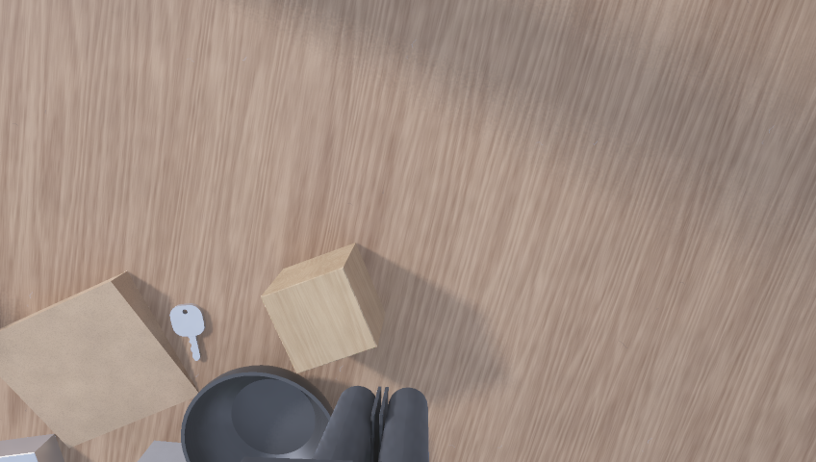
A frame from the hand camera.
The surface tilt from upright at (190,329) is 90 degrees.
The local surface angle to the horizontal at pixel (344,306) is 0 degrees.
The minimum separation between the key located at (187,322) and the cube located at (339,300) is 0.073 m.
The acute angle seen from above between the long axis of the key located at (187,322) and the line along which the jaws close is 82 degrees.
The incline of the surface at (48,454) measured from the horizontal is 90 degrees.
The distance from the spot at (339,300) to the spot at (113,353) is 0.203 m.
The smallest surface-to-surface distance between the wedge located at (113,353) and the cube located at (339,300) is 0.109 m.
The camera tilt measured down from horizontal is 75 degrees.
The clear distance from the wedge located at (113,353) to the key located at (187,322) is 0.011 m.
